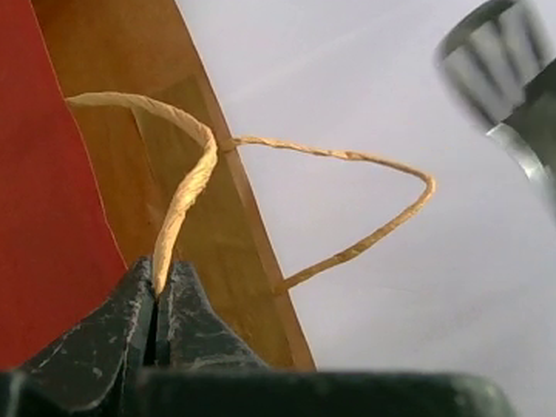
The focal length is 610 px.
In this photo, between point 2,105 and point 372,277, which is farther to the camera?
point 372,277

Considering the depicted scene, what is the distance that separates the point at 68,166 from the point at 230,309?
0.423ft

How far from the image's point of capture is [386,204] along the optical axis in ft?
2.836

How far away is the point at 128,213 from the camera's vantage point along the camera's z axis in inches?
12.29

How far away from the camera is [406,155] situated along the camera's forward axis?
0.854 meters

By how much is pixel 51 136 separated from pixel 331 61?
2.454 feet

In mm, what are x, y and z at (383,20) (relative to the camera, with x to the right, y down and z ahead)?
(144, -260, 866)

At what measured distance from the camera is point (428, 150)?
84.4 centimetres

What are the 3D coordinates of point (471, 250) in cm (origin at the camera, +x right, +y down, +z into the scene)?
(24.5, 5.5, 82.3)

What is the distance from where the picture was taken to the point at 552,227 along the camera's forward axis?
78.5cm

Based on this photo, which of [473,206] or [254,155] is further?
[254,155]

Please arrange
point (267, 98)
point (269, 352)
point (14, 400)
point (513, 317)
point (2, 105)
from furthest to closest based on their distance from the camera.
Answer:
point (267, 98)
point (513, 317)
point (269, 352)
point (2, 105)
point (14, 400)

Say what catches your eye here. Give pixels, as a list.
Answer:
- thin twine handle (195, 176)

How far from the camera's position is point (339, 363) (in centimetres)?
89.0

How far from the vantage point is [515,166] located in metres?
0.803

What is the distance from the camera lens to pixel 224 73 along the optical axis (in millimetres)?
955

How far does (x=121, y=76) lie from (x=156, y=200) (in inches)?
2.84

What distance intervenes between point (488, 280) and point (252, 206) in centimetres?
59.6
